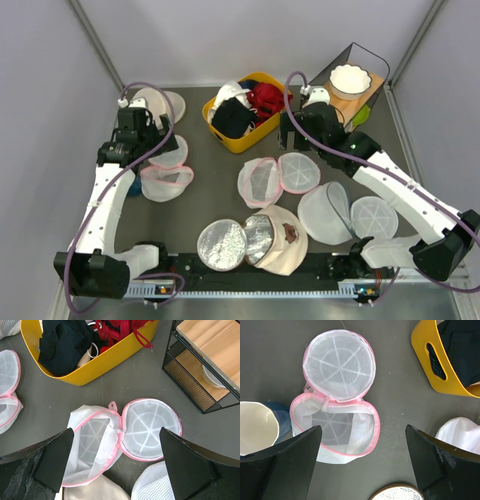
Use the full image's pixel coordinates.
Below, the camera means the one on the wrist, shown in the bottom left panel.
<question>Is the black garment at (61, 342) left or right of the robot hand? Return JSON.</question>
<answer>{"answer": "left"}</answer>
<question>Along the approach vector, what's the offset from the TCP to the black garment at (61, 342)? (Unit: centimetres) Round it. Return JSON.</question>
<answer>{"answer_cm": 25}</answer>
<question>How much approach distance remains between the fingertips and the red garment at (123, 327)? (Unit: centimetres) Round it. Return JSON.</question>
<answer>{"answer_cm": 22}</answer>
